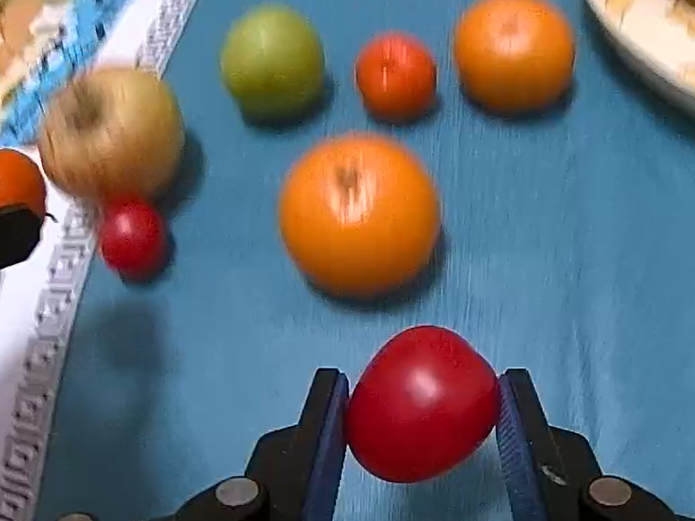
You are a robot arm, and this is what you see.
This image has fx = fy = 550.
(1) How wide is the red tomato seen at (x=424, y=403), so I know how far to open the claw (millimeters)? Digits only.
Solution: 35
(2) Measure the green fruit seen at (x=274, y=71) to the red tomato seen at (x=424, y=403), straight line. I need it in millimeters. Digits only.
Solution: 184
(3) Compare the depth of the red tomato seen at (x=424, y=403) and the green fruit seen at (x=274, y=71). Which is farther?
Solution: green fruit
